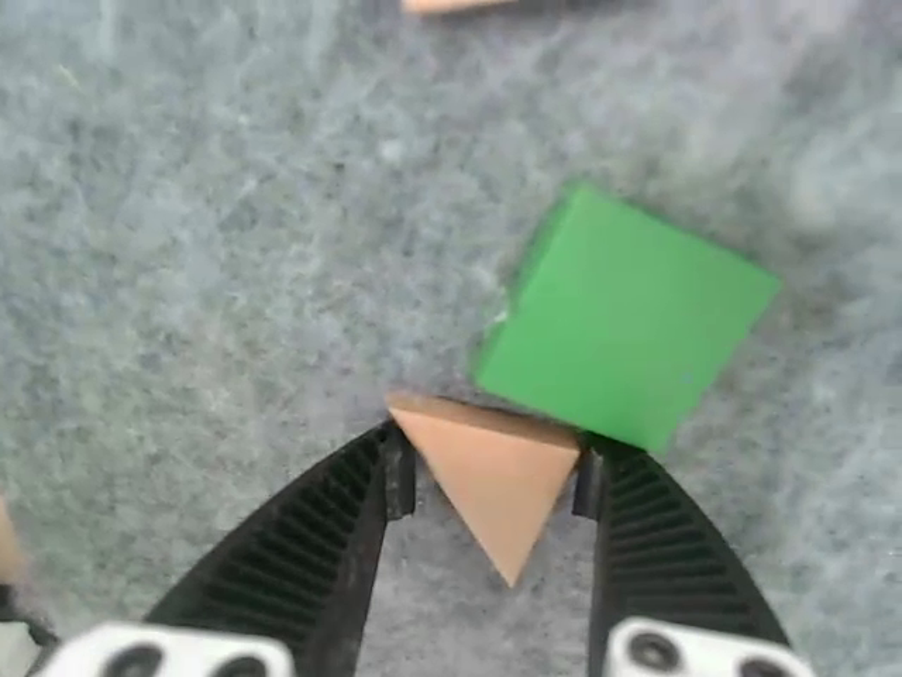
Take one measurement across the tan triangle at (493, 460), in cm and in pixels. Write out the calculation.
True span: about 2.3 cm
Endpoints: (444, 494), (549, 422)
Span in the image = sqrt((549 - 444)^2 + (494 - 422)^2) = 127 px
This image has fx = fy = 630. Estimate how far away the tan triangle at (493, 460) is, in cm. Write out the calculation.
Depth = focal length * true span / span in the image = 630 * 2.3 / 127 = 11.4 cm
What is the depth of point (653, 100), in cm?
9.1
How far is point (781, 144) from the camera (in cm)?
9.3
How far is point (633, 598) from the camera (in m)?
0.08
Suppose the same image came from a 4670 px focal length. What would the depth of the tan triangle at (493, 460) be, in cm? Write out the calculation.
Depth = focal length * true span / span in the image = 4670 * 2.3 / 127 = 84.6 cm
